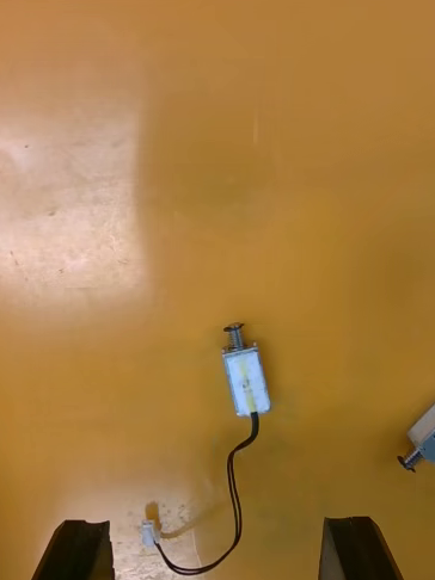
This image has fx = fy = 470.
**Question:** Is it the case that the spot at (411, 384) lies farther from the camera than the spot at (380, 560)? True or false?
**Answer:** true

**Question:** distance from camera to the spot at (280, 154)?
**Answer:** 14 centimeters

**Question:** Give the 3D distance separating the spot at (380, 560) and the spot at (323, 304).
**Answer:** 8 centimeters

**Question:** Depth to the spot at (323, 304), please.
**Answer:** 15 centimeters

